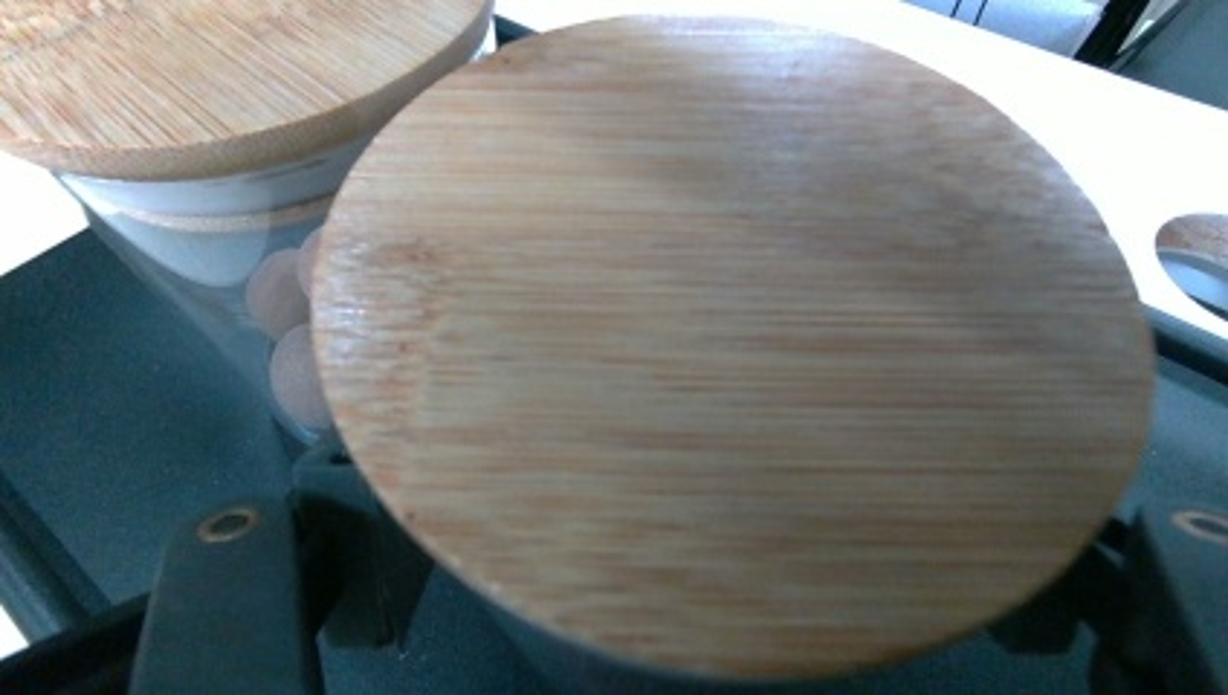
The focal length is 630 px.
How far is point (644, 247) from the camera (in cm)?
5.0
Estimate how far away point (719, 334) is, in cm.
4.5
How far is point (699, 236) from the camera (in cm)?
5.0
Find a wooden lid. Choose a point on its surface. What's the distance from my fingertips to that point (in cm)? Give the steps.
Where the fingertips would meet: pixel (662, 383), depth ~ 11.2 cm
Wooden lid: pixel (734, 340), depth ~ 4.5 cm
Forward = object depth - fingertip depth = 4.5 - 11.2 = -6.7 cm
Right of the fingertips ~ 0.0 cm
Down from the fingertips ~ -0.7 cm
Total distance = sqrt(forward**2 + right**2 + down**2) = sqrt((-6.7)**2 + 0.0**2 + (-0.7)**2) = 6.7 cm
